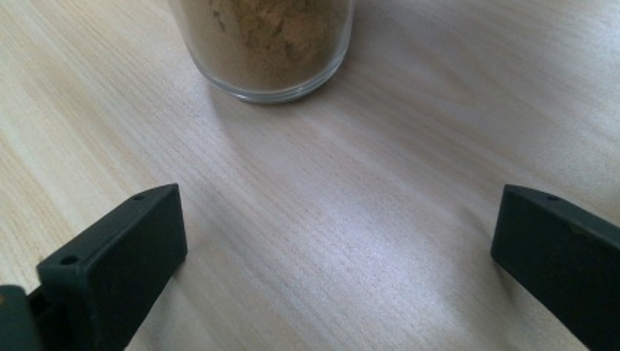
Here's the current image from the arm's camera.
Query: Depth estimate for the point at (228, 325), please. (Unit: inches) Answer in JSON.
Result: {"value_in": 4.2}
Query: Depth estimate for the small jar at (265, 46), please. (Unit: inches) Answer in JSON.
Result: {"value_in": 4.4}
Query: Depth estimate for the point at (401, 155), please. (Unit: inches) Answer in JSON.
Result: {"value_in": 5.3}
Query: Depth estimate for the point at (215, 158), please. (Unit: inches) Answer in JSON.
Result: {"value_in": 5.3}
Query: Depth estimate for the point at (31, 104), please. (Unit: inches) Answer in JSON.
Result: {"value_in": 5.8}
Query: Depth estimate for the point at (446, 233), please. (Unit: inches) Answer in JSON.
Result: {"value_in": 4.7}
